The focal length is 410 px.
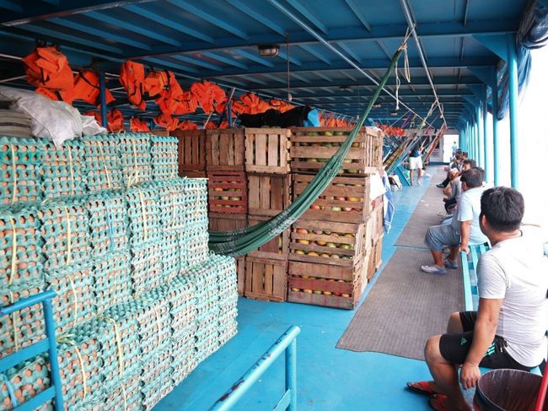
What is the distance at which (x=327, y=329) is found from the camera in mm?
4328

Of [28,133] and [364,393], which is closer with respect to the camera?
[28,133]

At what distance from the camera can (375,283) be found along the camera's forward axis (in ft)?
18.8

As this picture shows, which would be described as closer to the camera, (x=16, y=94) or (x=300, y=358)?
(x=16, y=94)

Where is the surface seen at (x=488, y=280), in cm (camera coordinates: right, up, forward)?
(121, -42, 230)

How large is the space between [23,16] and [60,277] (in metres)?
3.92

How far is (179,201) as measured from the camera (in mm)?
3488

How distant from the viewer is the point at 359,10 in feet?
17.4

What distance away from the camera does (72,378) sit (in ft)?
7.66

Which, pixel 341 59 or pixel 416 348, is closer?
pixel 416 348

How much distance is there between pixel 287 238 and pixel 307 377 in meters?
1.93

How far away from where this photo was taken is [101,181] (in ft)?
9.62

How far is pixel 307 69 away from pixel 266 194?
4.43 metres

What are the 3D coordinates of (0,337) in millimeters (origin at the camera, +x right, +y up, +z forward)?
(-1340, -644, 1999)

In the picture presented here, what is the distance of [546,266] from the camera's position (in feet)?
7.77

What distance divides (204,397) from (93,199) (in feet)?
5.79

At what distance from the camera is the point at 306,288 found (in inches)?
198

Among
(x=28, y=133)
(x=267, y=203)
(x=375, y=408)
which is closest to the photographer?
(x=28, y=133)

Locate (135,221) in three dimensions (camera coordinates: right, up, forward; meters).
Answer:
(-1.02, -0.12, 3.00)

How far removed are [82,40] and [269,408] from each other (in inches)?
230

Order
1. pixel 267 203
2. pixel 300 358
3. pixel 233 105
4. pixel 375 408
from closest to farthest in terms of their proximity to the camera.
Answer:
pixel 375 408
pixel 300 358
pixel 267 203
pixel 233 105

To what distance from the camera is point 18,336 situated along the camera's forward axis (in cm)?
209

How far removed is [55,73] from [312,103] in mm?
12042
